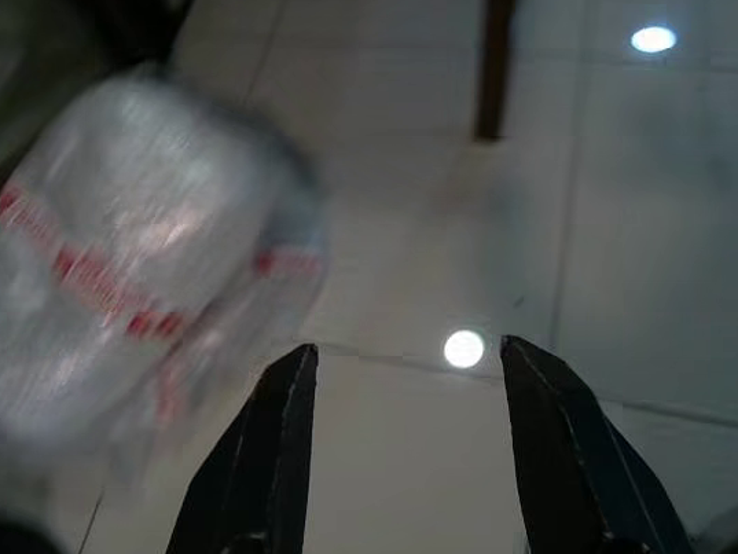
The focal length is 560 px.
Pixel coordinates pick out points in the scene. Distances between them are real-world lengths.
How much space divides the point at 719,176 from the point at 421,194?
455mm

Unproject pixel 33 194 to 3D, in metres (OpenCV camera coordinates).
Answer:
(-0.372, -0.091, 0.631)

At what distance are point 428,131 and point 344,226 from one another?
22.2 cm

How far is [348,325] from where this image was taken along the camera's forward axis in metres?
0.87

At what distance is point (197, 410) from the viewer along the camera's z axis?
2.741 feet

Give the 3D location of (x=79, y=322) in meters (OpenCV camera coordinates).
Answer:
(-0.318, 0.050, 0.622)

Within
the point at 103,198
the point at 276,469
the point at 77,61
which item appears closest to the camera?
the point at 276,469

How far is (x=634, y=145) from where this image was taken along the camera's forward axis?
91.7cm

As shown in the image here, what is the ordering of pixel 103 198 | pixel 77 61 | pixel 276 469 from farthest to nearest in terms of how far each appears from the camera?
pixel 77 61 → pixel 103 198 → pixel 276 469

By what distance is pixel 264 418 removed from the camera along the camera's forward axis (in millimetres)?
84

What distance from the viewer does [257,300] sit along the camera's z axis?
0.81 metres

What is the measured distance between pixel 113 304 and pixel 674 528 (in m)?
0.64

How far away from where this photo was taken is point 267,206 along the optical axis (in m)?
0.70

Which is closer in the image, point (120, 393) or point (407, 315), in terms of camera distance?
point (120, 393)

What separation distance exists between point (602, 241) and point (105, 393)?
28.41 inches

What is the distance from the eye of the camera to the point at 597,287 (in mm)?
847

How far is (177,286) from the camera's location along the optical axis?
639mm

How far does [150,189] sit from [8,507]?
22.58 inches

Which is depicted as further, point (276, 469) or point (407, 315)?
point (407, 315)

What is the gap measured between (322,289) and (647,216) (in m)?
0.51

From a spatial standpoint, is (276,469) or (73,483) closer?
(276,469)

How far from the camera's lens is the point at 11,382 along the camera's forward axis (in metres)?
0.62

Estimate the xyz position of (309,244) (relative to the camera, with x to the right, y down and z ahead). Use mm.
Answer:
(-91, -50, 886)
